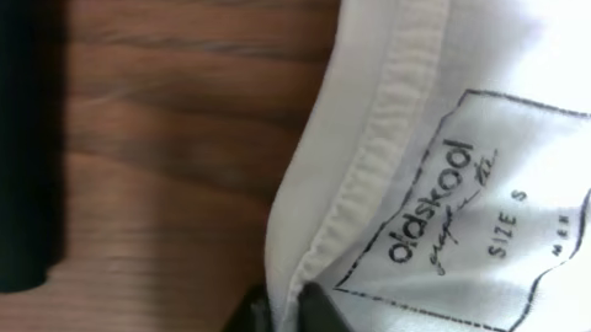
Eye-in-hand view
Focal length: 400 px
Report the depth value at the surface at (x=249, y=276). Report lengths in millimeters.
That's 97 mm.
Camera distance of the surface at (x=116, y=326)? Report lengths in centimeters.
10.1 cm or so.
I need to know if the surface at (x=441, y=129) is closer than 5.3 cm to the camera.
no
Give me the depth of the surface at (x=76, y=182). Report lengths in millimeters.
Roughly 98 mm from the viewpoint.
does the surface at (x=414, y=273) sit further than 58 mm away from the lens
yes
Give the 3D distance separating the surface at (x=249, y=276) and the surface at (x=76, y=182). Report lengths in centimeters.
Roughly 4.9 cm.
